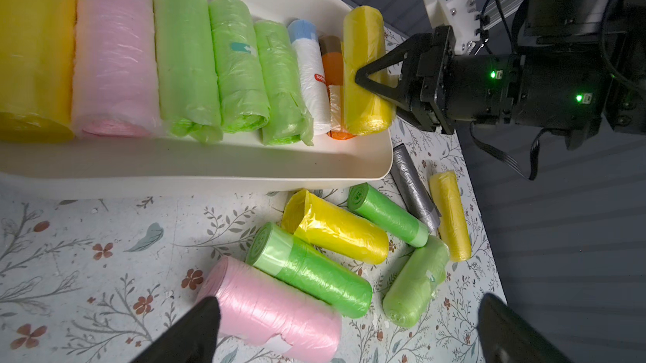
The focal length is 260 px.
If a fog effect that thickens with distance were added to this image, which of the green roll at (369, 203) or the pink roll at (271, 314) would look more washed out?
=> the green roll
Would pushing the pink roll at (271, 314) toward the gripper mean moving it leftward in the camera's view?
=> no
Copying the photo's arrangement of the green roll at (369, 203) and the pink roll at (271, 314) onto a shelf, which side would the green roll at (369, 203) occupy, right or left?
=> right
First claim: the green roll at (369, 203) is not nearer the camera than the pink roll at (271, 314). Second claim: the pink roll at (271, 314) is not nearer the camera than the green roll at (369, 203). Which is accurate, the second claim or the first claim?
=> the first claim
